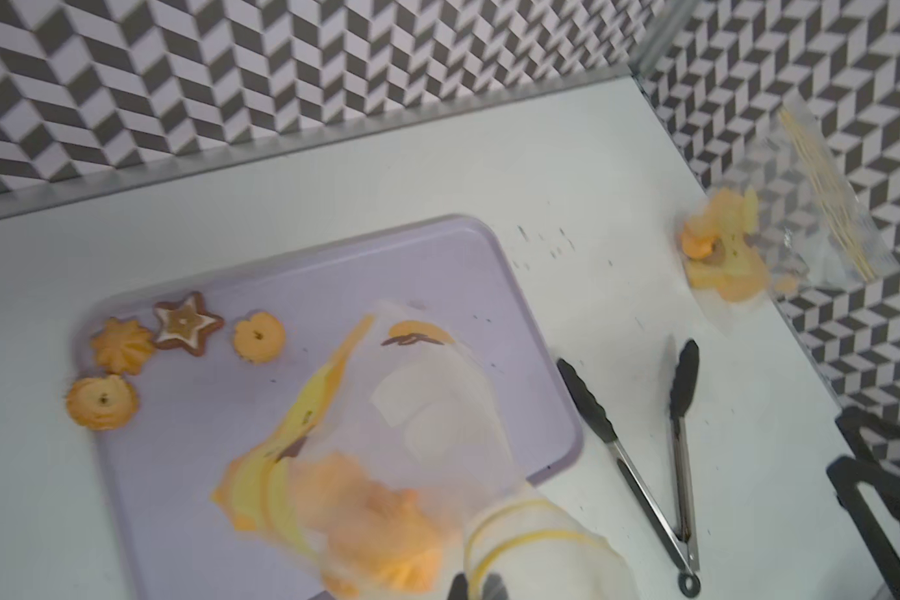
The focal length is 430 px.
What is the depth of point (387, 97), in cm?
50.2
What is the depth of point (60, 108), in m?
0.351
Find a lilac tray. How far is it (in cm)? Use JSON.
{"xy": [224, 591], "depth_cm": 32.7}
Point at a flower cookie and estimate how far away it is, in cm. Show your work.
Pixel: (259, 339)
Edges: (248, 318), (270, 360)
Size in the image = √((270 − 248)² + (360 − 318)²) = 47 px
Actual size ≈ 4.2 cm
Depth = focal length × actual size / size in the image = 430 × 4.2 / 47 = 38.4 cm
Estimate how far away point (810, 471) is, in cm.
54.2
